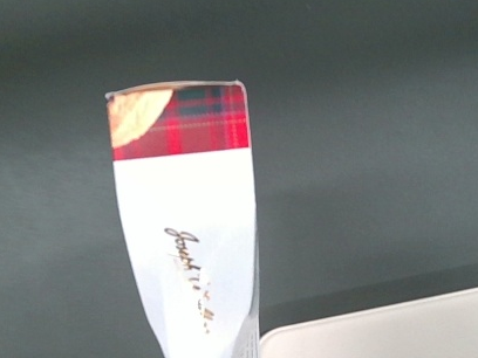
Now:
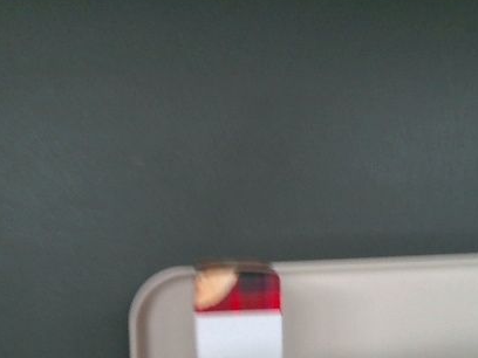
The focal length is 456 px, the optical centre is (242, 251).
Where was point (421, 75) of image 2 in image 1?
[448, 166]
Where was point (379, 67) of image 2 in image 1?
[415, 166]
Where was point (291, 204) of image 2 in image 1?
[363, 276]
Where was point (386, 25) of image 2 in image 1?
[418, 133]
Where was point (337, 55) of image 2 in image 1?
[384, 163]
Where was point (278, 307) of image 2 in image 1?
moved
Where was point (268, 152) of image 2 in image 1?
[343, 243]
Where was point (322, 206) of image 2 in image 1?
[385, 274]
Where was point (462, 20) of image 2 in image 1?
[475, 118]
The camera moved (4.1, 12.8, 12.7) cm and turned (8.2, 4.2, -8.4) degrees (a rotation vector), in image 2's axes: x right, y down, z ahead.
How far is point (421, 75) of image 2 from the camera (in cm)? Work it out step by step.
Match in image 1: (448, 166)
Lens distortion: small
Corrected for the turn = (448, 166) rotated by (-8.2, -4.2, 8.4) degrees = (412, 261)
Parallax in y = 261 - 75 = 186 px
Pixels from centre = 261 - 251 = 10 px
Depth = (focal length * move down - pixels from centre * move ahead) / parallax = (456 * 12.8 - 10 * 12.7) / 186 = (5836.8 - 127) / 186 = 5709.8 / 186 = 30.7 cm
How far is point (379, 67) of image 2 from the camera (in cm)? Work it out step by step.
Match in image 1: (415, 166)
Lens distortion: small
Corrected for the turn = (415, 166) rotated by (-8.2, -4.2, 8.4) degrees = (381, 256)
Parallax in y = 256 - 67 = 189 px
Pixels from centre = 256 - 251 = 5 px
Depth = (focal length * move down - pixels from centre * move ahead) / parallax = (456 * 12.8 - 5 * 12.7) / 189 = (5836.8 - 63.5) / 189 = 5773.3 / 189 = 30.5 cm
